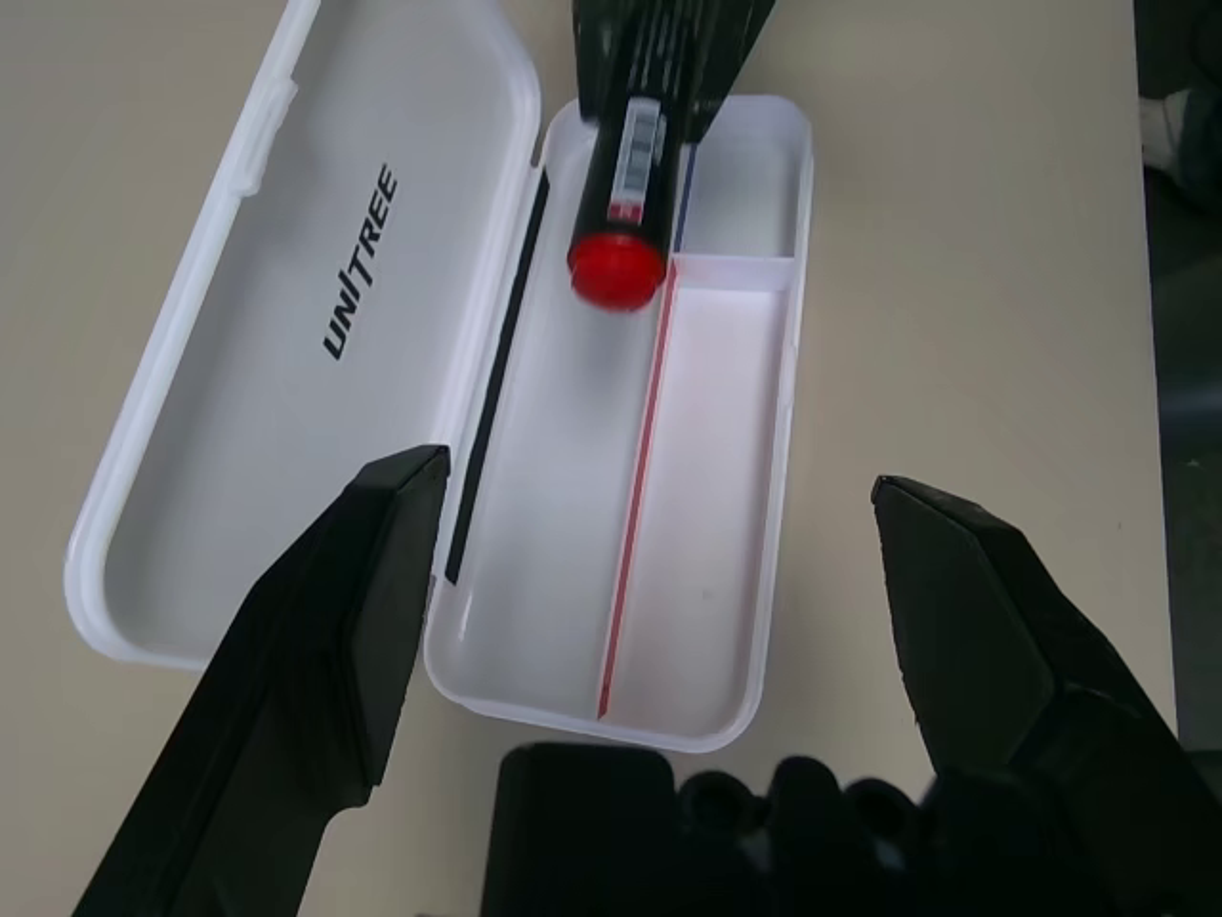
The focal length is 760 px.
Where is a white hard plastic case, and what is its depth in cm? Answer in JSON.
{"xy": [600, 606], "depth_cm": 19.9}
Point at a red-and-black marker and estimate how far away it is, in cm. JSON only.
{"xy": [625, 218], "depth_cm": 15.3}
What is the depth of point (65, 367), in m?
0.263
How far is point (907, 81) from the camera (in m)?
0.248
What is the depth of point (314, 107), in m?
0.170
